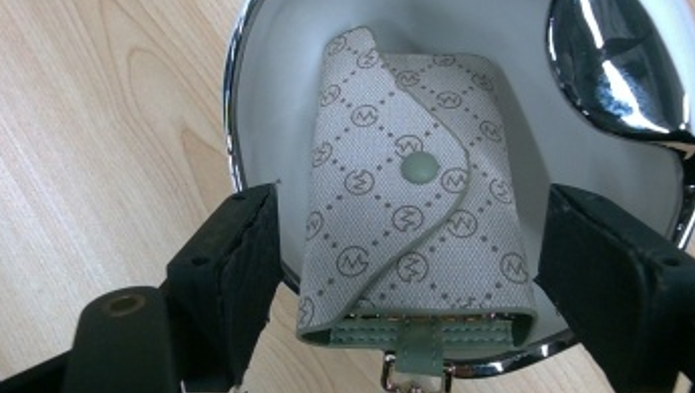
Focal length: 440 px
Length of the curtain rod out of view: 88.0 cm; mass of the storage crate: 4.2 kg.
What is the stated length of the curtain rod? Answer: 88.0 cm
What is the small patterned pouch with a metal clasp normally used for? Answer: It is normally used for holding and carrying small personal items, such as keys or cards.
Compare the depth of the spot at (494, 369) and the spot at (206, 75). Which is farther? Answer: the spot at (206, 75)
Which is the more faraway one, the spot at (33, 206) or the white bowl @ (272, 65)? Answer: the spot at (33, 206)
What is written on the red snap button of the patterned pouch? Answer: The snap button is green, with no visible writing.
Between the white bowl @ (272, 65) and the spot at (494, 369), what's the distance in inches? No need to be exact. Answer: 4 inches
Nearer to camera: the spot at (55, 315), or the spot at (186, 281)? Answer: the spot at (186, 281)
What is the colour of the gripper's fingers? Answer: Black
